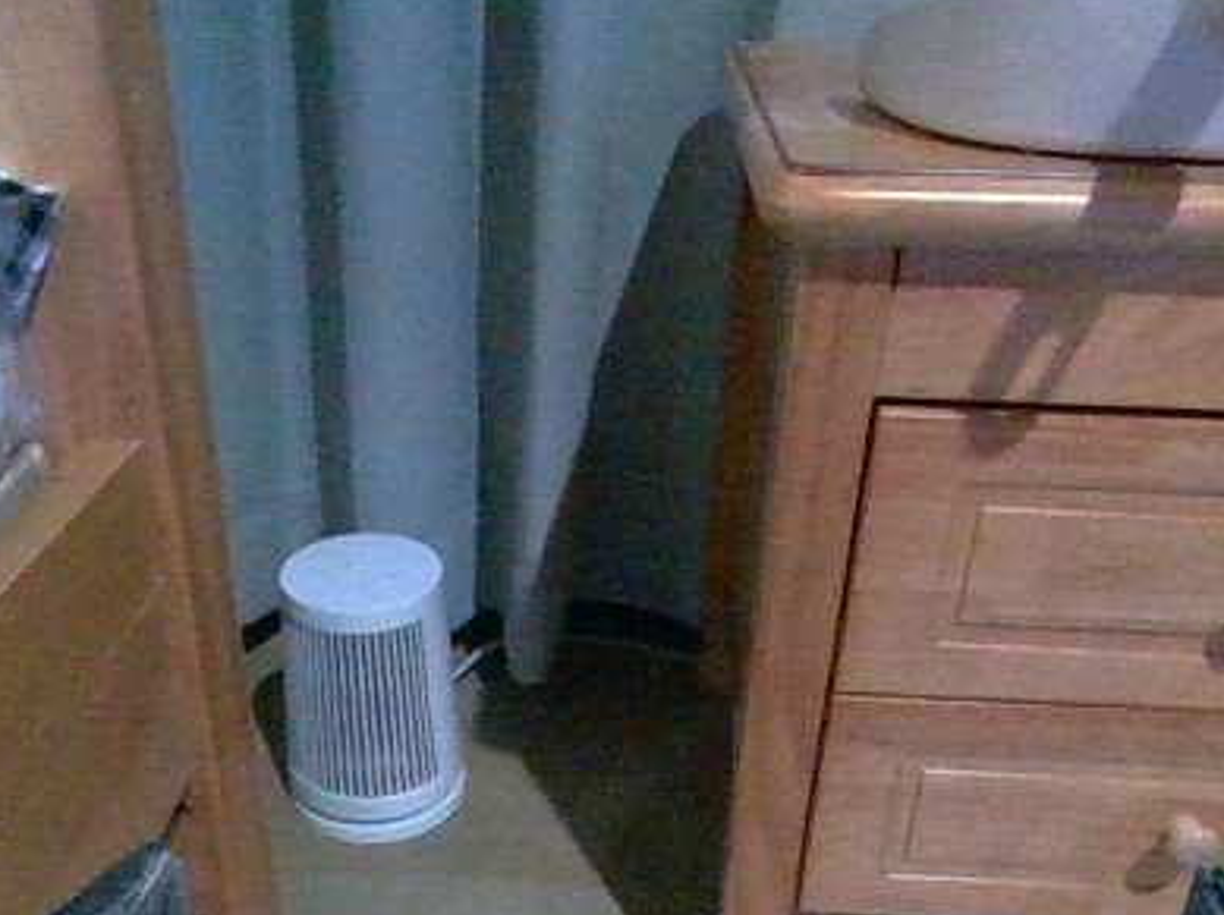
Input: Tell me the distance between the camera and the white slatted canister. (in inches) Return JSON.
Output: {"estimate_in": 33.2}
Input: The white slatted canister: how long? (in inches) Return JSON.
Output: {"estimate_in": 8.3}
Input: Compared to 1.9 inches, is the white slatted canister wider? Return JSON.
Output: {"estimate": true}
